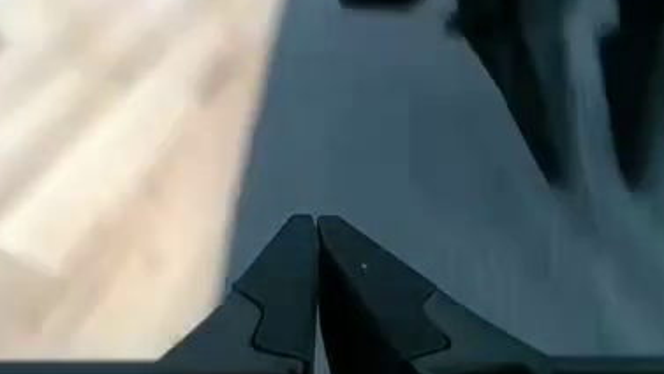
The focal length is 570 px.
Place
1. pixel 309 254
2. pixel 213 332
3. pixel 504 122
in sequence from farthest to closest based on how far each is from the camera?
pixel 504 122 > pixel 309 254 > pixel 213 332

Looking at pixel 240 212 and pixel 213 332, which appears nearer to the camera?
pixel 213 332

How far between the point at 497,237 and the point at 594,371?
8.28 inches

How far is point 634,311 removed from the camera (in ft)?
0.744

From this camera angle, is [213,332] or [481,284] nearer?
[213,332]

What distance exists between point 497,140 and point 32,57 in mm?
243

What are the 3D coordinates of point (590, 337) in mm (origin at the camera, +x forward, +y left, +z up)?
(218, -91, -53)

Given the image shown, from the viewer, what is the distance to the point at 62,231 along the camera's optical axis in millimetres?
224

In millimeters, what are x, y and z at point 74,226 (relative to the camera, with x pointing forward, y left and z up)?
(226, 106, -16)

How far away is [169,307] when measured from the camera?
0.210m

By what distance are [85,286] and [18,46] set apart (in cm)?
16.1

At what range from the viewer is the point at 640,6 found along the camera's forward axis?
0.715 ft

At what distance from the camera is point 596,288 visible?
0.760 ft

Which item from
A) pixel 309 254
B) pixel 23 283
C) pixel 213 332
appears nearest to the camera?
pixel 213 332

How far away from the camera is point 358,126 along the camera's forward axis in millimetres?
275

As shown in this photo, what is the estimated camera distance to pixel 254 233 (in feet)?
0.762

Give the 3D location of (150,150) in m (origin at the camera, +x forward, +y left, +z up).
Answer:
(0.255, 0.084, 0.017)

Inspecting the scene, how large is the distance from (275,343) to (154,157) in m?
0.207

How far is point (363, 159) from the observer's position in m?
0.262

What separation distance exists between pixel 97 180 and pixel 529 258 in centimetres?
18.2

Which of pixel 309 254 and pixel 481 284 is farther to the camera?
pixel 481 284

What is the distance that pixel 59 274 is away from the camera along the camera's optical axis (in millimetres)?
212

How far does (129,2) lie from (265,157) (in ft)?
0.489
